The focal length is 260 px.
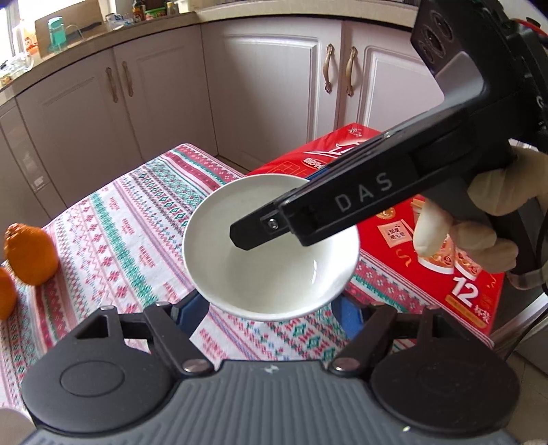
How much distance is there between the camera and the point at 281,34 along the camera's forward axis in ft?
1.923

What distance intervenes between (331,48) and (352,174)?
0.642m

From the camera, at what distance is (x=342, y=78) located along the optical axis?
571 millimetres

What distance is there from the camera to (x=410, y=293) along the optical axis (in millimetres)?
236

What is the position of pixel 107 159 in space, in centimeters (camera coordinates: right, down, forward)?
(-62.7, -27.1, 80.5)

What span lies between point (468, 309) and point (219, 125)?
1139mm

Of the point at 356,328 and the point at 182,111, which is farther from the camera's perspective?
the point at 182,111

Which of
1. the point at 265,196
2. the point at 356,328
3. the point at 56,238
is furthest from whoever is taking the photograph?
the point at 56,238

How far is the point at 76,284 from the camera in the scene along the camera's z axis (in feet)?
0.814

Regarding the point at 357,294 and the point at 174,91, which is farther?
the point at 174,91

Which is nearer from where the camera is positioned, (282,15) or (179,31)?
(282,15)

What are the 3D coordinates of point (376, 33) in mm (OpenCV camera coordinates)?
(248, -464, 430)

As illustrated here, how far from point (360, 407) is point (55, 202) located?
1064 millimetres

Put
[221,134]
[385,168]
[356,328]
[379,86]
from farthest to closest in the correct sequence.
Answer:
[221,134] > [379,86] > [356,328] > [385,168]

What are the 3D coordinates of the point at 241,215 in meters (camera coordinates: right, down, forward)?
(-0.022, -0.010, 0.186)

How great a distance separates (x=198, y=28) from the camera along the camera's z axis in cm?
75.1

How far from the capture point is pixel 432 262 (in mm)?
281

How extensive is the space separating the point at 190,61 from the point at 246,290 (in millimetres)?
1031

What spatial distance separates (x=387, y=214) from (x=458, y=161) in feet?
0.940

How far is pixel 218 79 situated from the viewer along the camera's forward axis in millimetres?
904

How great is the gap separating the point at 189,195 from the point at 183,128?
79.9cm

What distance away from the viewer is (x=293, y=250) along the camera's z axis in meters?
0.181

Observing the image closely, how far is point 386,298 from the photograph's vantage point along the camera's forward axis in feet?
0.772
